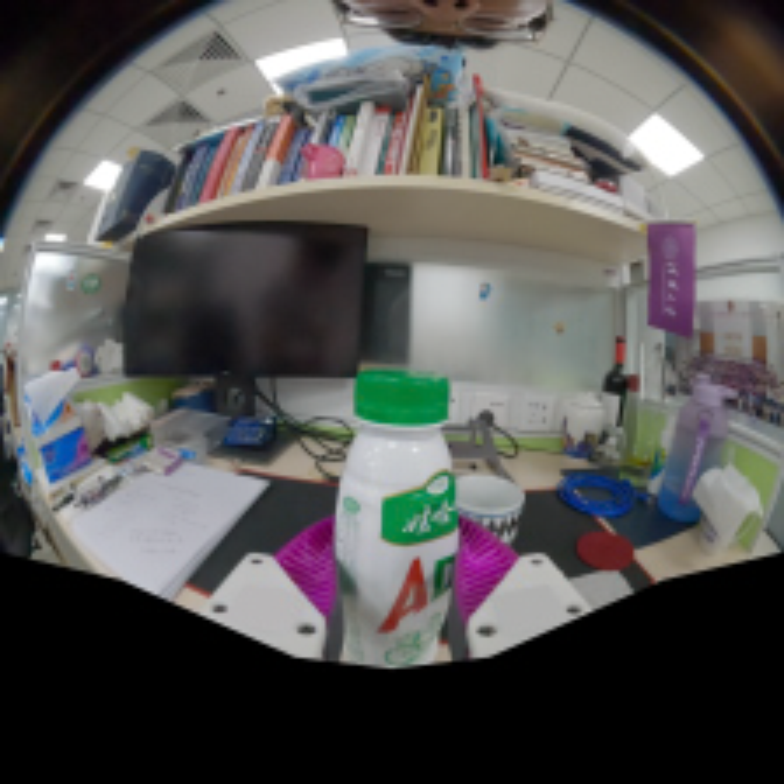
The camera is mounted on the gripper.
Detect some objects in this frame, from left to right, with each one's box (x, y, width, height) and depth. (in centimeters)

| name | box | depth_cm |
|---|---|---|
| black computer monitor | [122, 220, 246, 158] | 56.8 |
| book | [276, 126, 36, 60] | 47.8 |
| book | [343, 102, 31, 76] | 41.1 |
| book | [385, 108, 25, 67] | 42.5 |
| blue coiled cable | [556, 472, 92, 46] | 38.7 |
| red round coaster | [578, 532, 56, 38] | 26.5 |
| wine bottle | [602, 336, 24, 91] | 57.3 |

